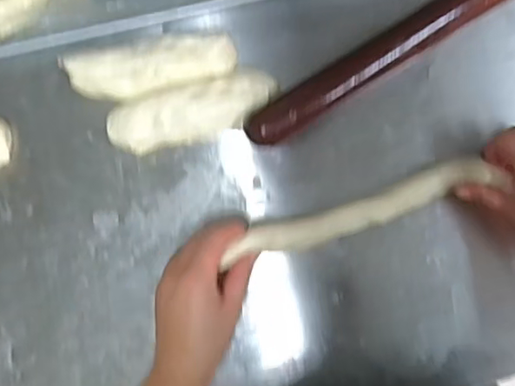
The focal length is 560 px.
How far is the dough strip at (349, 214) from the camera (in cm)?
50.7
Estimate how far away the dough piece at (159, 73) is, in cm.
52.9
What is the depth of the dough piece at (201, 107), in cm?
52.5
